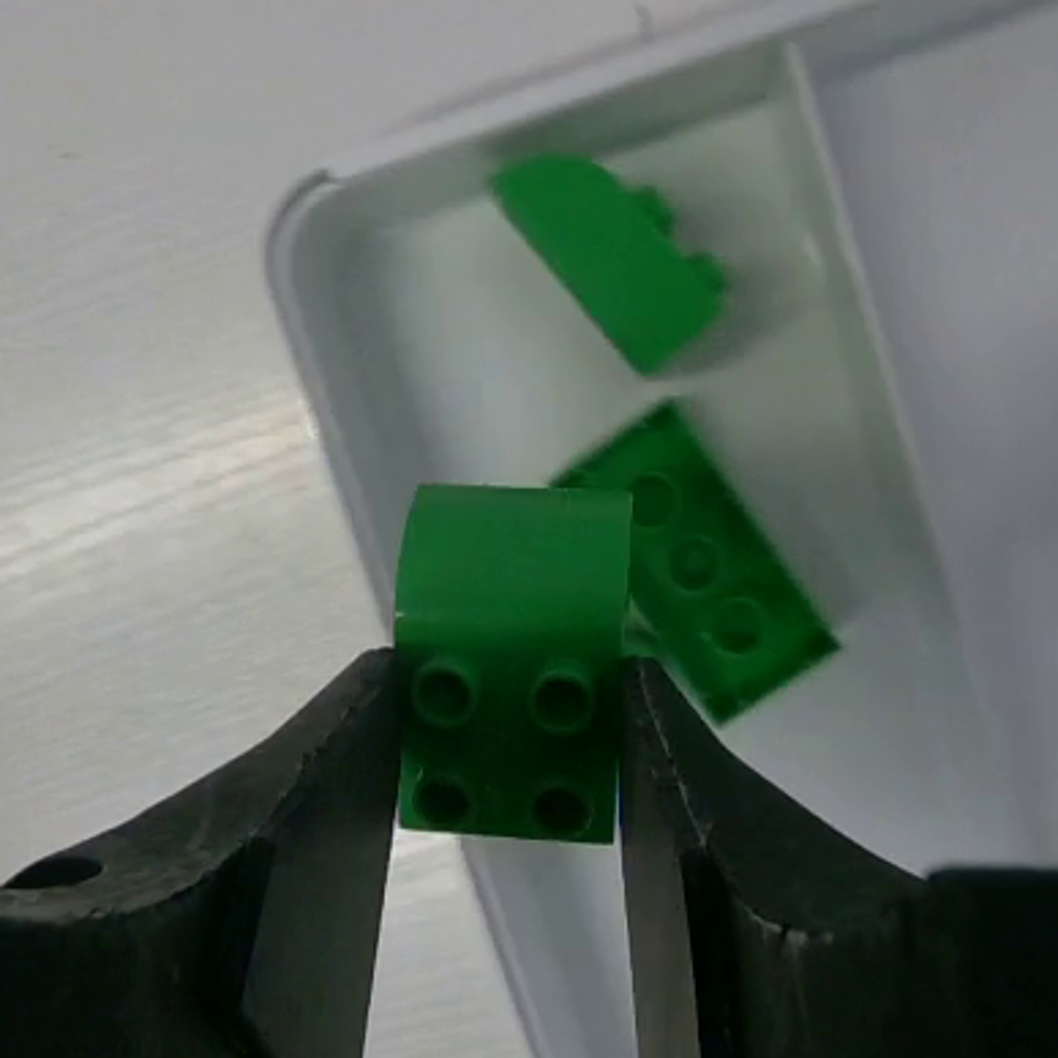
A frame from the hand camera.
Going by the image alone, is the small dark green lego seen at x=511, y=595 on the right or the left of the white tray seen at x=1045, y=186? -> Left
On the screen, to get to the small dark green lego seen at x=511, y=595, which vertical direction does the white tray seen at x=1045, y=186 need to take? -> Down
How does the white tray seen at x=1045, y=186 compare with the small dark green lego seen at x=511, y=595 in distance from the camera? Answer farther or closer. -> Farther
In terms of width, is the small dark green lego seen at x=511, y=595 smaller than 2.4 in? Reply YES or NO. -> YES
